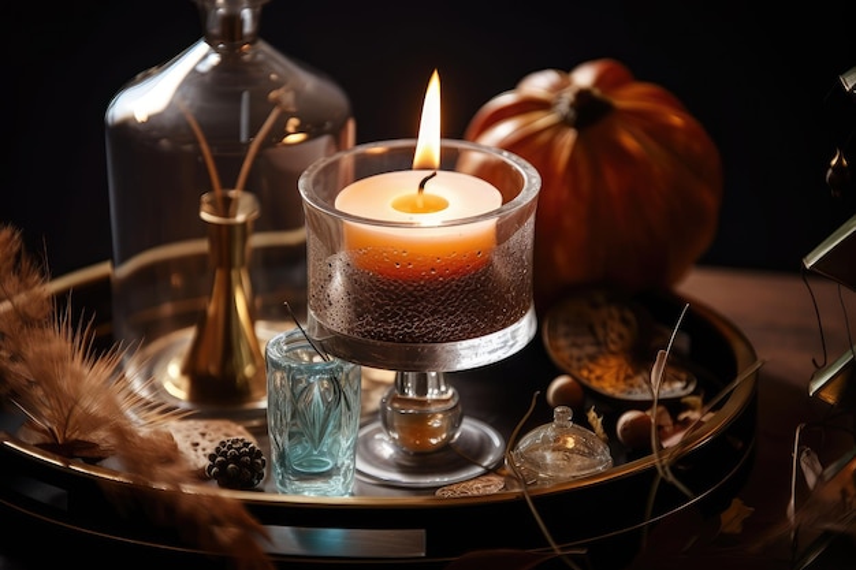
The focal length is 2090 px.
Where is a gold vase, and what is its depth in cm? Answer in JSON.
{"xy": [226, 313], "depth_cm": 97.0}
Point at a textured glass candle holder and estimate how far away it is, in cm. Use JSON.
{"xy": [421, 301], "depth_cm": 84.9}
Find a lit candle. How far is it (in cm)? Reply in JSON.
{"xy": [420, 211], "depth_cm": 86.4}
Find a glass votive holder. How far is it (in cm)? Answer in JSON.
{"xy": [312, 417], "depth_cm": 86.4}
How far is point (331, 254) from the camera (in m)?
0.860
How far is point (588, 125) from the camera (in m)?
1.024
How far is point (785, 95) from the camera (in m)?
1.265
